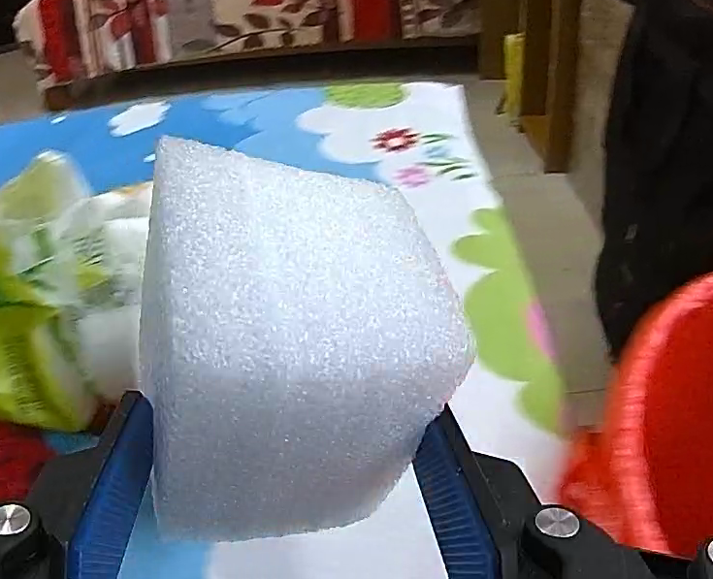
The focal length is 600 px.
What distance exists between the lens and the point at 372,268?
102 mm

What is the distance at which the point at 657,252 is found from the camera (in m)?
0.842

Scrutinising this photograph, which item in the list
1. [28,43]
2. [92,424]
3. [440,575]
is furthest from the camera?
[28,43]

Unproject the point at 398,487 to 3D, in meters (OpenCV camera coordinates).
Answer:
(0.018, 0.078, 0.228)

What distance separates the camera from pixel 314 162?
449 millimetres

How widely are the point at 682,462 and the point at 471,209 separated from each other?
0.690 ft

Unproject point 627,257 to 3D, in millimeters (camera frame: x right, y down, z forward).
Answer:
(470, -50, 960)

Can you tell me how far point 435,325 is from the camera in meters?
0.099

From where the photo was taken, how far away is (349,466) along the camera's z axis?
0.340 feet

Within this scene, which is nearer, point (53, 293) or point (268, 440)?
point (268, 440)

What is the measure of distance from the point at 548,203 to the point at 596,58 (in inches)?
16.07

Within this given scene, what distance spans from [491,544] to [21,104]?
10.033ft

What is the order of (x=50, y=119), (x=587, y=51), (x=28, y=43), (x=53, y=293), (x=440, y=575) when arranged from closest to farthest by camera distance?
(x=440, y=575), (x=53, y=293), (x=50, y=119), (x=587, y=51), (x=28, y=43)

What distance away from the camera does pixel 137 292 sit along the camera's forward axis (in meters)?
0.263

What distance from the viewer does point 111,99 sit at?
2.329m

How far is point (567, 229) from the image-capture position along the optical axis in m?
1.427

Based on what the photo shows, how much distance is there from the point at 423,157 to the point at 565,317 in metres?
0.854

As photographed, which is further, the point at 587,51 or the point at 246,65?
the point at 246,65

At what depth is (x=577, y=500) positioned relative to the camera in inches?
7.34

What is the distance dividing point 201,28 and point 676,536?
227.3cm

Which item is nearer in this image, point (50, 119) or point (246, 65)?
point (50, 119)

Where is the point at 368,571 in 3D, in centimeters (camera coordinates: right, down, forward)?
(0.6, 10.2, 20.0)

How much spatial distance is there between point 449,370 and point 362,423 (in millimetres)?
17
